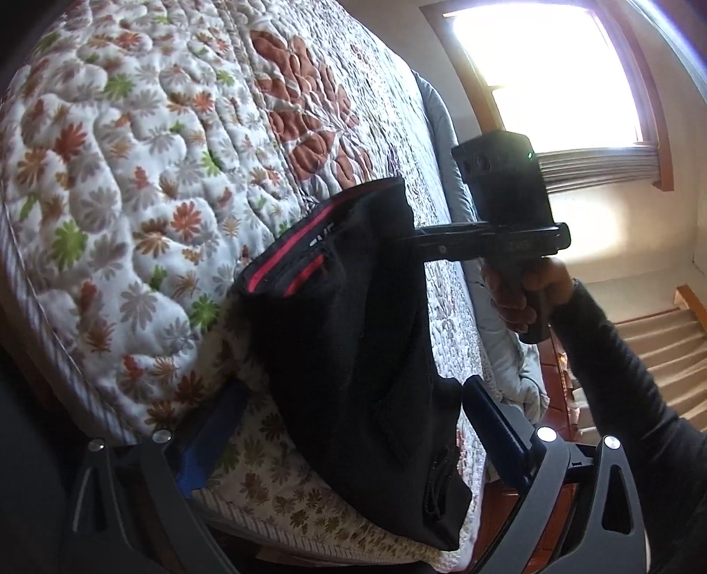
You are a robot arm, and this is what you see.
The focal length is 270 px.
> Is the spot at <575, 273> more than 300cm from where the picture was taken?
no
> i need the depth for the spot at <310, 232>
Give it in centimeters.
roughly 14.5cm
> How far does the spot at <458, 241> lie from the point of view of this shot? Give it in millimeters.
roughly 173mm
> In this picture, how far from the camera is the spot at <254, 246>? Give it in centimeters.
roughly 11.7cm
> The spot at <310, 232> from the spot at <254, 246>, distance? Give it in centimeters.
roughly 3.7cm
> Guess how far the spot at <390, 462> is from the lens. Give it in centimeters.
roughly 16.3cm
